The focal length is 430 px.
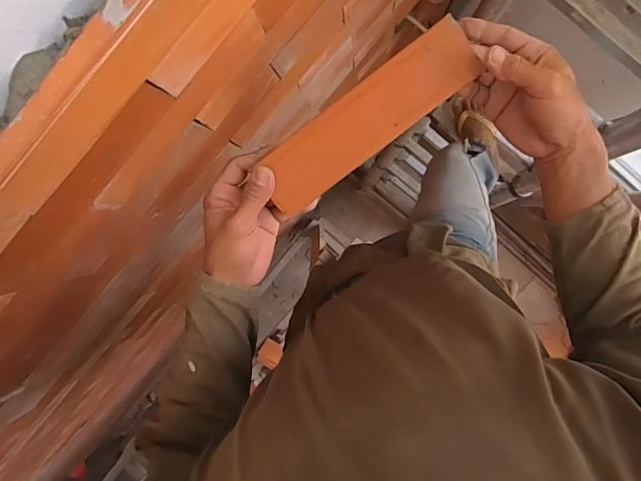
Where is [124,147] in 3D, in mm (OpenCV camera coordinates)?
(-171, -81, 380)

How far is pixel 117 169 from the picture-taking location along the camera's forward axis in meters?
0.40

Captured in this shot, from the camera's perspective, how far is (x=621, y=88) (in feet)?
3.34

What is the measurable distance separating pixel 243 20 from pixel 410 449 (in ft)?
1.19

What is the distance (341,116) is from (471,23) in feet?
0.50

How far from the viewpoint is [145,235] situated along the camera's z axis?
59.6 cm

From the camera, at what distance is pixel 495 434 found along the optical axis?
8.88 inches

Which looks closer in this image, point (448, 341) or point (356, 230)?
point (448, 341)

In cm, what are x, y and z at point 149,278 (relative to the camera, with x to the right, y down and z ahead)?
(-30.0, 6.5, 77.4)

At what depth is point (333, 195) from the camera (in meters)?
2.41

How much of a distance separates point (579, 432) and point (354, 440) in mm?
118

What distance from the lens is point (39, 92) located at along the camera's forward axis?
0.27 m

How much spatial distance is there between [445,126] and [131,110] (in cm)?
113.9

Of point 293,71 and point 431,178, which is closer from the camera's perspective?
point 293,71

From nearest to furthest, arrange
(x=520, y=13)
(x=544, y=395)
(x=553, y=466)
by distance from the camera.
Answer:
(x=553, y=466) → (x=544, y=395) → (x=520, y=13)

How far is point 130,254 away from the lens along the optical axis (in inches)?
23.49

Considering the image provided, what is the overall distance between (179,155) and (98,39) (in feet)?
0.74

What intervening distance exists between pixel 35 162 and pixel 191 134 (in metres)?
0.20

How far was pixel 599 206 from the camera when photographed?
0.38 metres

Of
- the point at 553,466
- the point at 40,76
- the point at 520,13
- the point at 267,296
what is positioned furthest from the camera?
the point at 267,296

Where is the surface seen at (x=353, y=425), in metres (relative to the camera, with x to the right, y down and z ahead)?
(0.019, 0.107, 0.254)

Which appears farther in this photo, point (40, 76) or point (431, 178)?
point (431, 178)

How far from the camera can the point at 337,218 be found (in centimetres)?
247.9
